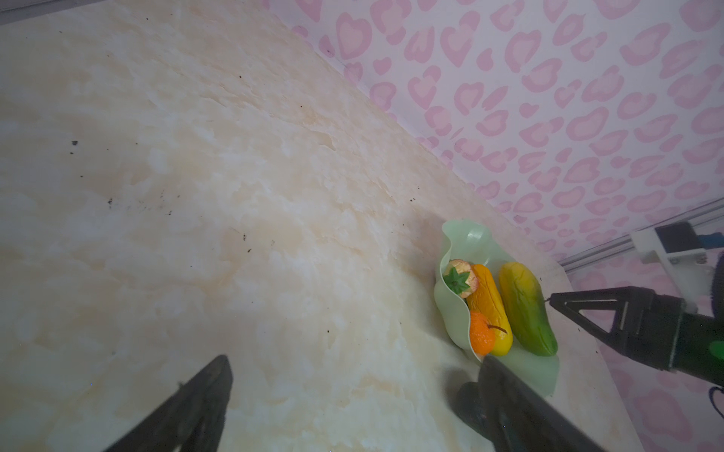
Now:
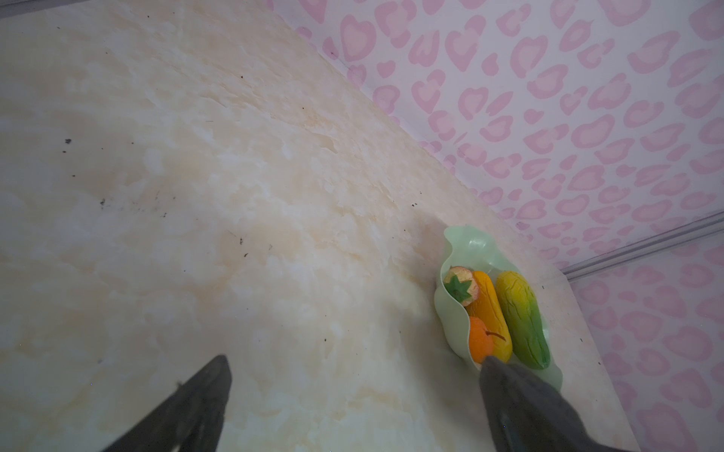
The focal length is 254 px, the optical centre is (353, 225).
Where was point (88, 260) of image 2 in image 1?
[99, 257]
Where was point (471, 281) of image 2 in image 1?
[469, 273]
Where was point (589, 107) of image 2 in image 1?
[583, 100]
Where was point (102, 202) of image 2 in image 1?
[109, 201]
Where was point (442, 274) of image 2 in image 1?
[442, 268]
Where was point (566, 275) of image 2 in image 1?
[563, 266]
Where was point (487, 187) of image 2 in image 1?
[484, 181]
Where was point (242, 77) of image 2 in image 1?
[241, 77]
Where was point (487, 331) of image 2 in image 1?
[488, 324]
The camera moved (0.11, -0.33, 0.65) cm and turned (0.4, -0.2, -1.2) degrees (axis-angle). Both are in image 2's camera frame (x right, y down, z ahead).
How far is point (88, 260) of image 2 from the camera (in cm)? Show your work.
In image 1: (99, 257)
Lens distortion: small
Corrected for the turn = (99, 257) rotated by (-0.4, 0.2, 1.2) degrees = (100, 253)
Shift in x = 100 - 88 = 12 px
Pixels from centre = 100 - 353 = -253 px
Depth = (focal length · move right - pixels from centre · move ahead) / shift = (254 · 0.11 - (-253) · 0.65) / 12 = (27.94 - (-164.45)) / 12 = 192.39 / 12 = 16.0 cm
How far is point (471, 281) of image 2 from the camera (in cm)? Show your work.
In image 1: (469, 273)
Lens distortion: small
Corrected for the turn = (469, 273) rotated by (-0.4, 0.2, 1.2) degrees = (469, 277)
Shift in y = 277 - 281 = -4 px, too small to triangulate
Depth ≈ 32.7 cm
